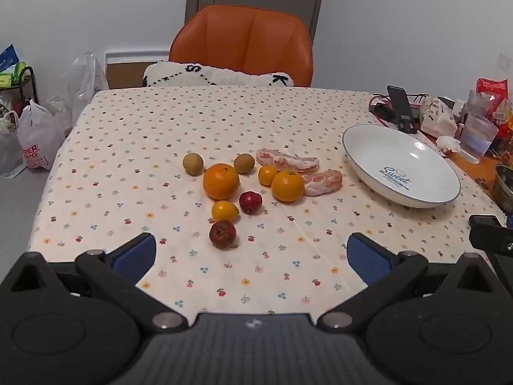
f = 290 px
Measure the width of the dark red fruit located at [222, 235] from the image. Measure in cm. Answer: It measures about 2.5 centimetres.
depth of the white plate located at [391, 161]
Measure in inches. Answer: Estimated at 18.0 inches.
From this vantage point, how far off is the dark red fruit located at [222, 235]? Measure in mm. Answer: 269 millimetres.
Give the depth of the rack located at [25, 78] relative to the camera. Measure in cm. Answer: Maybe 129.3 centimetres.
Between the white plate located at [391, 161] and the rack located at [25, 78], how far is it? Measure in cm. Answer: Somewhere around 189.3 centimetres.
